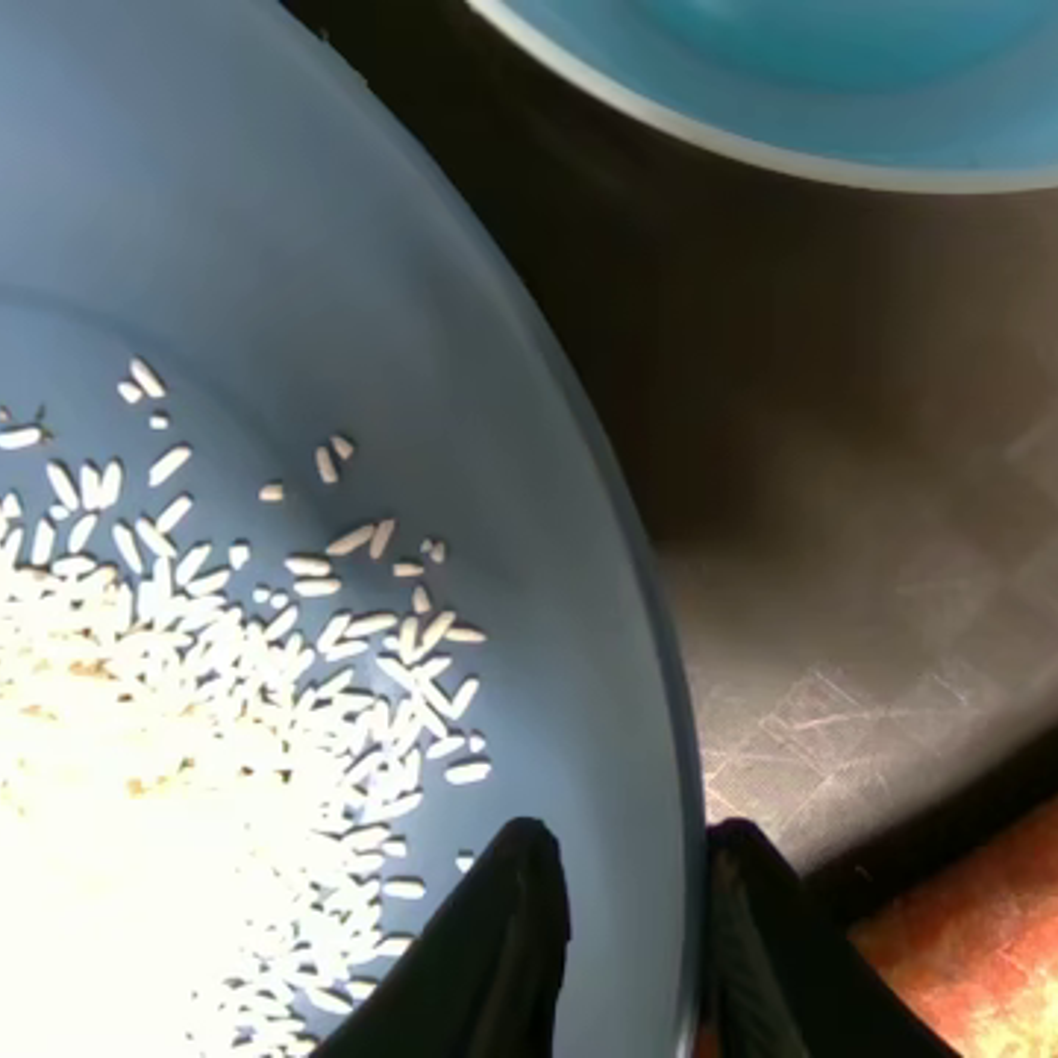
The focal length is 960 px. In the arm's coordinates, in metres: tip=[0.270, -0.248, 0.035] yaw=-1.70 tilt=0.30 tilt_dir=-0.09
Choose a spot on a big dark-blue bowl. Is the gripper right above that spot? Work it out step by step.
Big dark-blue bowl: pixel (113, 351)
Going straight down, the gripper lands at: (614, 749)
Offset right in the picture ≈ -0.066 m
Offset up in the picture ≈ 0.052 m
Picture right, in the arm's axes = (cos(yaw), sin(yaw)) = (cos(-1.70), sin(-1.70)) = (-0.129, -0.992)
Picture up, in the arm's axes = (-sin(yaw), cos(yaw)) = (0.992, -0.129)
Move = offset right · picture right + offset up · picture up = -0.066 · (-0.129, -0.992) + 0.052 · (0.992, -0.129) = (0.060, 0.059) m
Target = tip + move = (0.270, -0.248) + (0.060, 0.059) = (0.330, -0.189) m
Length of the move = √(0.060² + 0.059²) = 0.084 m
Lined up (within 0.02 m)? 0.084 ≥ 0.02, so no
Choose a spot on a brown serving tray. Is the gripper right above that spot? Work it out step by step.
Brown serving tray: pixel (997, 442)
Going straight down, the gripper lands at: (614, 749)
Offset right in the picture ≈ 0.049 m
Offset up in the picture ≈ 0.041 m
Picture right, in the arm's axes = (cos(yaw), sin(yaw)) = (cos(-1.70), sin(-1.70)) = (-0.129, -0.992)
Picture up, in the arm's axes = (-sin(yaw), cos(yaw)) = (0.992, -0.129)
Move = offset right · picture right + offset up · picture up = 0.049 · (-0.129, -0.992) + 0.041 · (0.992, -0.129) = (0.034, -0.054) m
Target = tip + move = (0.270, -0.248) + (0.034, -0.054) = (0.304, -0.302) m
Length of the move = √(0.034² + (-0.054)²) = 0.064 m
Lined up (within 0.02 m)? 0.064 ≥ 0.02, so no
